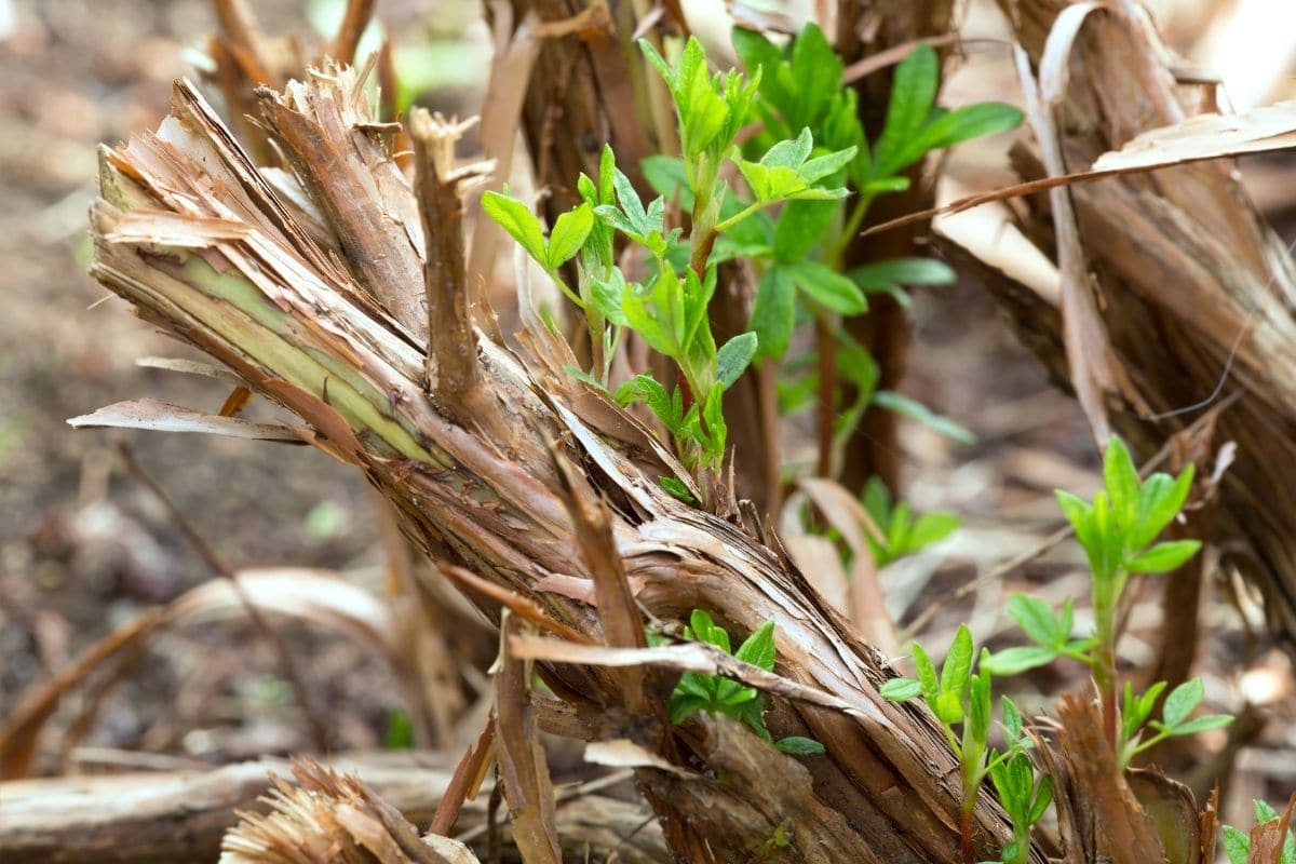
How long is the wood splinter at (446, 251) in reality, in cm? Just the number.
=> 3.8
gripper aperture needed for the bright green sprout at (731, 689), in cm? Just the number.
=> 2.3
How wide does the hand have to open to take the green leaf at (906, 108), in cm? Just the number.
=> 0.7
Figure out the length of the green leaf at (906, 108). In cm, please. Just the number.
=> 2.6
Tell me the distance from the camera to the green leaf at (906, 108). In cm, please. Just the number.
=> 33.1
